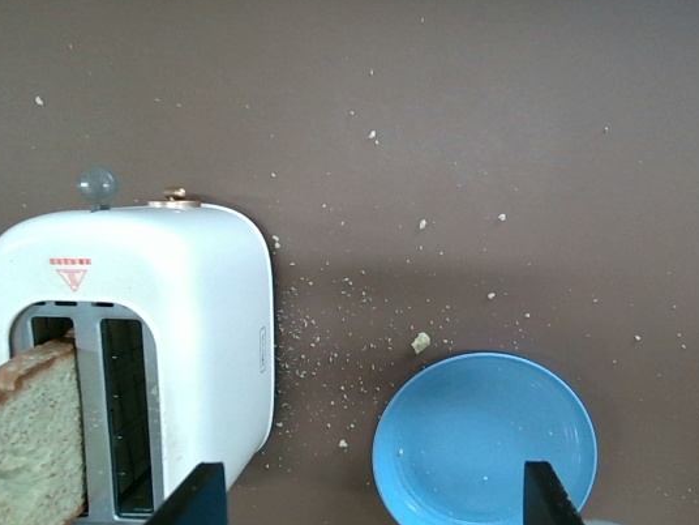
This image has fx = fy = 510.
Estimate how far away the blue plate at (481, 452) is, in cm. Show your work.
True size ≈ 19.7 cm
Edges: (398, 522), (568, 385)
Size in the image = √((568 - 398)² + (522 - 385)²) = 218 px
Distance = focal length · true size / size in the image = 510 · 19.7 / 218 = 46.1 cm
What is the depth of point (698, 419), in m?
0.458
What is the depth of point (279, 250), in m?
0.443
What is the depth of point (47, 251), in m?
0.282
